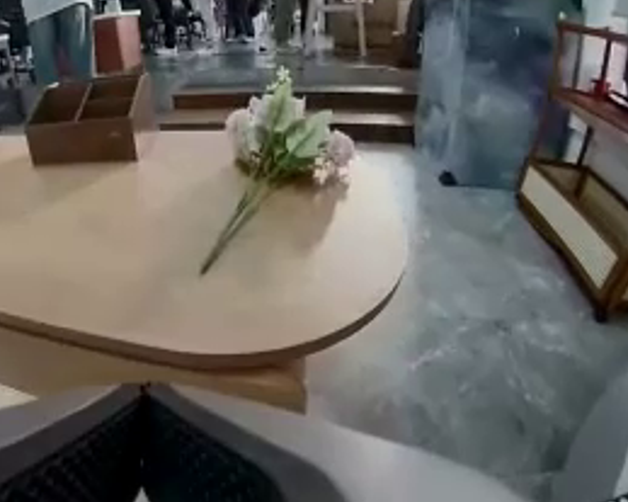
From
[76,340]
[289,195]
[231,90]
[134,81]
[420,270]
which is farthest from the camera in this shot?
[231,90]

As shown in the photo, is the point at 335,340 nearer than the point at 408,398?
Yes

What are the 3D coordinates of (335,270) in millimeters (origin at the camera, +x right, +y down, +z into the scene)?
(19, 16, 328)

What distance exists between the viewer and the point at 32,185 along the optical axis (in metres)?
0.400

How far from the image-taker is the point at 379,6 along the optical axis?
2901 millimetres

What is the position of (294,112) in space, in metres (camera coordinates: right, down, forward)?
(-0.016, -0.165, 0.436)

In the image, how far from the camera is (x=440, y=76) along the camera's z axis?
1.529 m

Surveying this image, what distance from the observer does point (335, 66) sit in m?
2.450

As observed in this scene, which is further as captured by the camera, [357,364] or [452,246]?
[452,246]

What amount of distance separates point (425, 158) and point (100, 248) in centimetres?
169.0

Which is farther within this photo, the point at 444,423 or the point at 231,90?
the point at 231,90

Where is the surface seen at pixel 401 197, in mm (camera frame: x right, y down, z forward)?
(329, -192, 1448)

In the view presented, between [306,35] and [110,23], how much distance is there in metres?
1.989

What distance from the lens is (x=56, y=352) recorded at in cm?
23.7

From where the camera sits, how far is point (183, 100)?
2018 millimetres

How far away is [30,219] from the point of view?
331mm

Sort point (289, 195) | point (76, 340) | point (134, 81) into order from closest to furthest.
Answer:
point (76, 340) < point (289, 195) < point (134, 81)

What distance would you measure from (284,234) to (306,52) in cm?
317.5

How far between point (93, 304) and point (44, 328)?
0.044 metres

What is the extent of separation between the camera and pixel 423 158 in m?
1.794

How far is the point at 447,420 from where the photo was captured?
2.359 feet

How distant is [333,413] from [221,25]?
453.1 cm

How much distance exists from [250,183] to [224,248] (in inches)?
5.61
